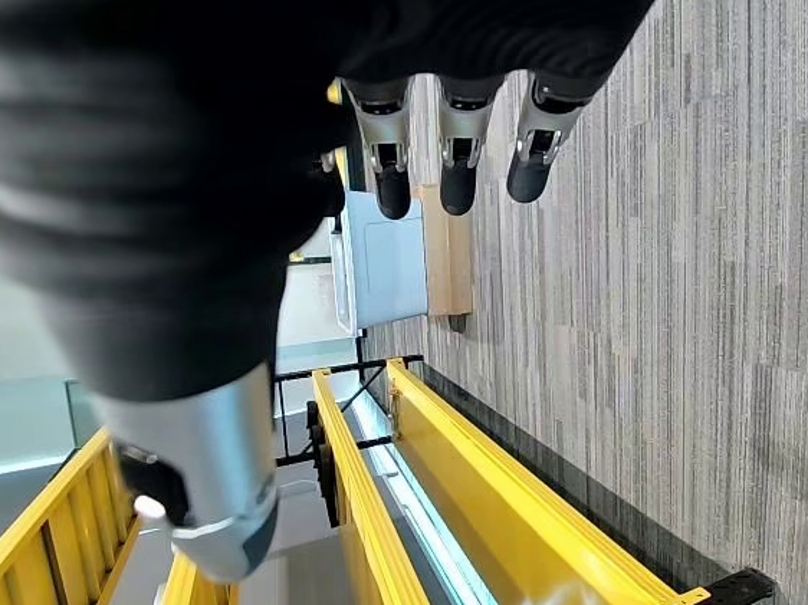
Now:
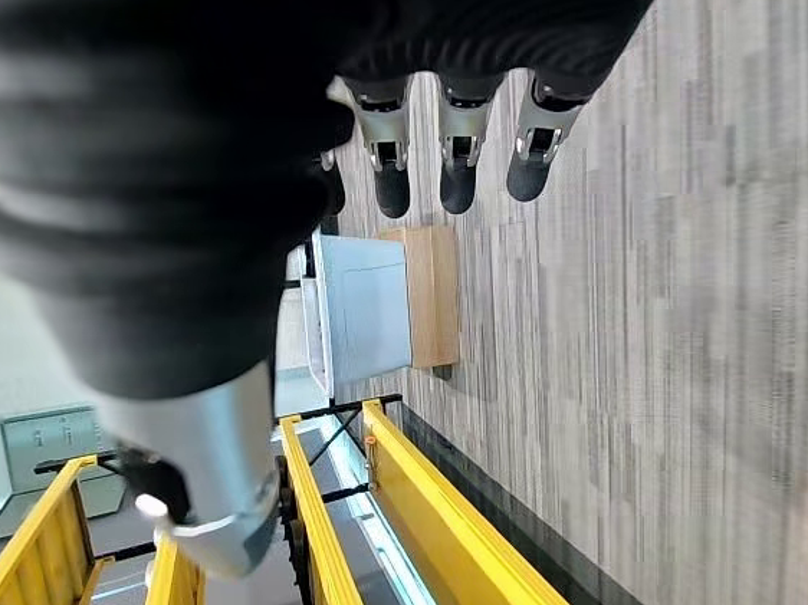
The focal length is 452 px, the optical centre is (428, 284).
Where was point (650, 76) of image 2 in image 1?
hidden
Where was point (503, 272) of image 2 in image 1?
[509, 219]
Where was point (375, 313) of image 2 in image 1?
[395, 264]
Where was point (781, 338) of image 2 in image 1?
[726, 234]
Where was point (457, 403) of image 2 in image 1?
[471, 351]
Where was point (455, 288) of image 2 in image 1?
[468, 243]
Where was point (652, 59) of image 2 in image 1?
hidden
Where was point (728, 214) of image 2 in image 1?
[684, 134]
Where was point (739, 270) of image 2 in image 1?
[694, 181]
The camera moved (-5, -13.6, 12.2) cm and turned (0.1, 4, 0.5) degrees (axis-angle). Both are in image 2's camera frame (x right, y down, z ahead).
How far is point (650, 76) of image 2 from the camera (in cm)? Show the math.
Match in image 1: hidden, so can't triangulate
Estimated depth: about 64.6 cm
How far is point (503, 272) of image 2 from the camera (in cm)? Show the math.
Match in image 1: (509, 219)
Lens distortion: small
With the camera's turn undone = (509, 219) rotated by (-0.1, -4, -0.5) degrees = (476, 220)
Disparity in y = 220 - 272 = -52 px
Pixels from centre = 220 - 284 = -64 px
Depth = (focal length * move down - pixels from centre * move ahead) / disparity = (452 * (-13.6) - (-64) * 12.2) / (-52) = (-6147.2 - (-780.8)) / (-52) = -5366.4 / (-52) = 103.2 cm
